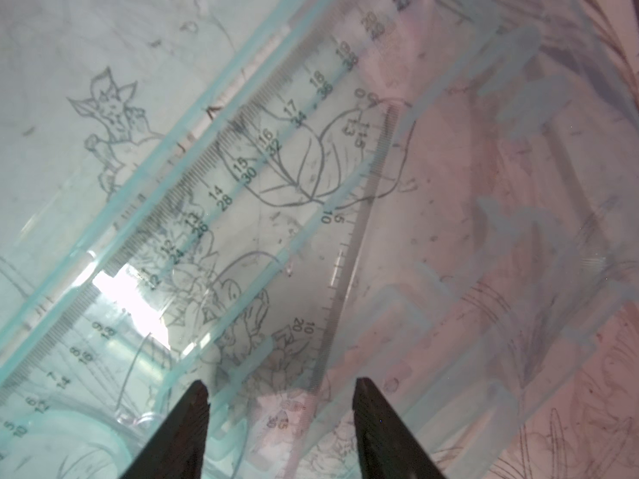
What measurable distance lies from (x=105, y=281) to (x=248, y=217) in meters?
0.049

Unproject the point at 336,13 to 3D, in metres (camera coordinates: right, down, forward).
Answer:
(0.005, -0.063, 0.087)

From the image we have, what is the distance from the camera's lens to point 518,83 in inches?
4.18

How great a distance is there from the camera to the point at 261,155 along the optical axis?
8.9 centimetres

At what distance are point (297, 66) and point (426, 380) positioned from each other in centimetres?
11.7

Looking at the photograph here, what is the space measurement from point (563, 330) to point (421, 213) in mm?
81

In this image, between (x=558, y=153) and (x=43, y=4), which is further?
(x=558, y=153)

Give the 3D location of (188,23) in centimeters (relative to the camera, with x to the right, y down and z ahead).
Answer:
(-3.7, -5.7, 7.7)

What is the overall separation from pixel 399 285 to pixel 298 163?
5.5cm

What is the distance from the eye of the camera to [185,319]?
3.67 inches

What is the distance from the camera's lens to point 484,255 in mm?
117

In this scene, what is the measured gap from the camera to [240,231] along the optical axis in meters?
0.092

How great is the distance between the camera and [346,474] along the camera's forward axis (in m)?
0.123

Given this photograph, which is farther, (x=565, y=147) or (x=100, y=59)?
(x=565, y=147)

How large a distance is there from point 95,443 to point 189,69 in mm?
121

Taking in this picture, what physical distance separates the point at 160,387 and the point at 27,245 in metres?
0.060

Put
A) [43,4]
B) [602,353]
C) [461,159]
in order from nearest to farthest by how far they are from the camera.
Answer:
[43,4], [461,159], [602,353]

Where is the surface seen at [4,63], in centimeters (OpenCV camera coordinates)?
(-8.5, -4.5, 6.7)

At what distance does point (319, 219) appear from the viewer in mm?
98

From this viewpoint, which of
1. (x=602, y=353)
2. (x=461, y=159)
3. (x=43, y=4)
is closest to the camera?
(x=43, y=4)

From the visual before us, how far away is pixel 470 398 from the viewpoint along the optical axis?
0.129 m

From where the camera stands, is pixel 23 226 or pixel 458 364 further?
pixel 458 364

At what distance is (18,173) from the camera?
7.3cm
